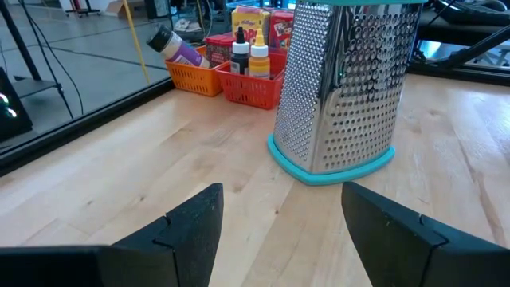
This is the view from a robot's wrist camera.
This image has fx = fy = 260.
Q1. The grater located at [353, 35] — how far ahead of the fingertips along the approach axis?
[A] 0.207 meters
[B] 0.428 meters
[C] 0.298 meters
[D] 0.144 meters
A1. [D] 0.144 meters

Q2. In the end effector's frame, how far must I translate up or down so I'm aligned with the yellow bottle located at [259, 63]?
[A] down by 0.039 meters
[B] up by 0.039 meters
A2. [B] up by 0.039 meters

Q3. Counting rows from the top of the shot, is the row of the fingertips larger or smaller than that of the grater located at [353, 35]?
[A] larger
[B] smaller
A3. [A] larger

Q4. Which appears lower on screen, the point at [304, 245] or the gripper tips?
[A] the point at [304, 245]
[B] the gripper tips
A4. [A] the point at [304, 245]

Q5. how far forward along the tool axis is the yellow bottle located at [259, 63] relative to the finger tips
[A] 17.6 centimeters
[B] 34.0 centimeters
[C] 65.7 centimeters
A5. [B] 34.0 centimeters

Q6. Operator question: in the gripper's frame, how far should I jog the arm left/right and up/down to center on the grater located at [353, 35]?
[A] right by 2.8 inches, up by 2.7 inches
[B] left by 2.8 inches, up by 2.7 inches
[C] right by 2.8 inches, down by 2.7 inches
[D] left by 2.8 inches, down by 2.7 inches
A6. [A] right by 2.8 inches, up by 2.7 inches

